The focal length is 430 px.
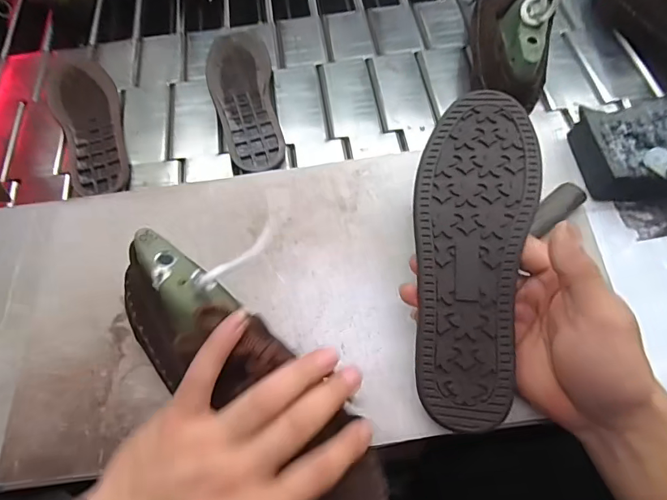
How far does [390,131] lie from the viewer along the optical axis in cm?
51.4

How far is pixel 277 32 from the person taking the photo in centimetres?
59.4

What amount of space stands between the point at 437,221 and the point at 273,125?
26.5 cm

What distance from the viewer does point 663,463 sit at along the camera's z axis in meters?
0.273

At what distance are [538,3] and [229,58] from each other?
1.165 feet

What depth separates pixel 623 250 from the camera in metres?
0.388

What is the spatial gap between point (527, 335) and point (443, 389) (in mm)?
72

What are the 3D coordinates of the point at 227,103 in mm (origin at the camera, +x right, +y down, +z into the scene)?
(-130, -178, 520)

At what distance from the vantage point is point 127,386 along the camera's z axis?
0.325 metres

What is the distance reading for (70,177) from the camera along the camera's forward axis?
1.545ft

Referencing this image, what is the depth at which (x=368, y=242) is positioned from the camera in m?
0.386

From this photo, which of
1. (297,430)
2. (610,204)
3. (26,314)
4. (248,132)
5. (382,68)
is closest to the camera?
(297,430)

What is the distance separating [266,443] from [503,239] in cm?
20.5

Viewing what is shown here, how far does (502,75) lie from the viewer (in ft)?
1.547

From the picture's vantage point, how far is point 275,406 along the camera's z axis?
245 mm

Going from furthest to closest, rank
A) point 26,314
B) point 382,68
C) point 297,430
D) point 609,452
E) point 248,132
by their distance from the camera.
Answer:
point 382,68, point 248,132, point 26,314, point 609,452, point 297,430

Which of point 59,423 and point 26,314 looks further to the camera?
point 26,314

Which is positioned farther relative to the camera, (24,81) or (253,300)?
(24,81)

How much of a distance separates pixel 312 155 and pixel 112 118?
0.830ft

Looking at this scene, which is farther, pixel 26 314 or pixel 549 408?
pixel 26 314

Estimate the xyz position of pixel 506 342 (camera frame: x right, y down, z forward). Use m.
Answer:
(0.115, 0.062, 0.306)

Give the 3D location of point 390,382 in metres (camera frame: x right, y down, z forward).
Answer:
(0.042, 0.101, 0.335)

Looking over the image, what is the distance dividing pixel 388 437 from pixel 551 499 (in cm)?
22.7
